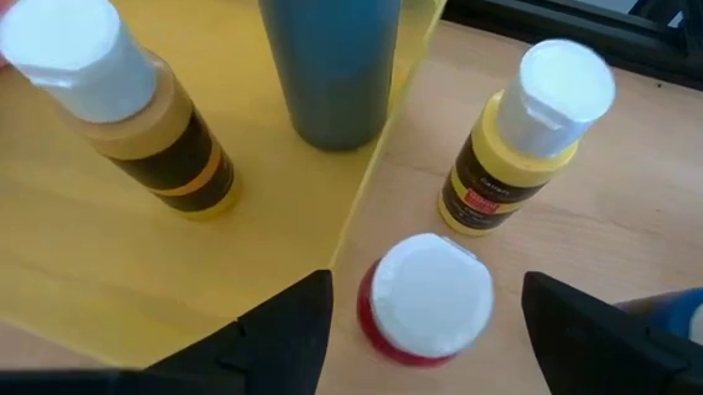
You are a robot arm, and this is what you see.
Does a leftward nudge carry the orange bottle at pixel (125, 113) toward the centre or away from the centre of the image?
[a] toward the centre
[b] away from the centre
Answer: b
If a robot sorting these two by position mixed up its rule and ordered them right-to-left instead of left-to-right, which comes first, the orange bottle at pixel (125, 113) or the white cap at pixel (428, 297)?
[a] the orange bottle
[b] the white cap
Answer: b
